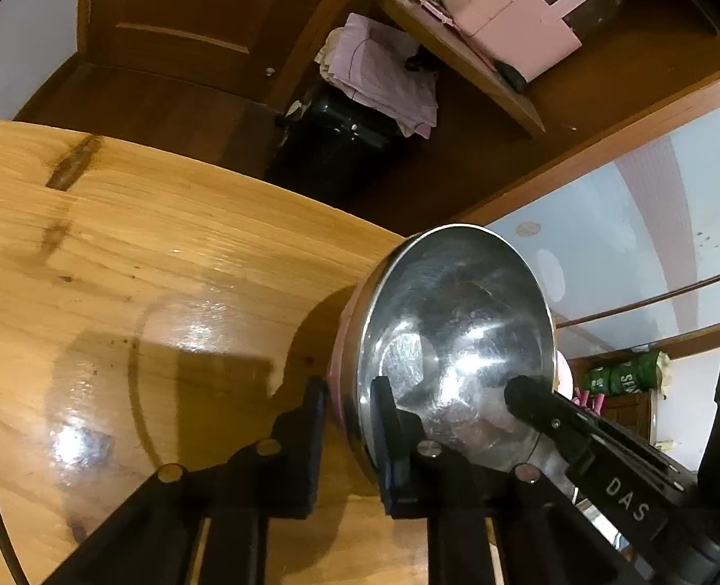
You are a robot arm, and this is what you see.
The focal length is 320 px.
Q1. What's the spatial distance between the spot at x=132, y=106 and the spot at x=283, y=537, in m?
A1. roughly 1.197 m

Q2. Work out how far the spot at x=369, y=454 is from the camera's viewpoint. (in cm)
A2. Around 9.7 cm.

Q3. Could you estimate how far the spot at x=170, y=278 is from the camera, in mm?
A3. Looks like 131 mm.

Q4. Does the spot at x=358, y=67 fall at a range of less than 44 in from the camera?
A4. Yes.

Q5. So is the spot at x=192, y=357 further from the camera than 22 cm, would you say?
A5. No.

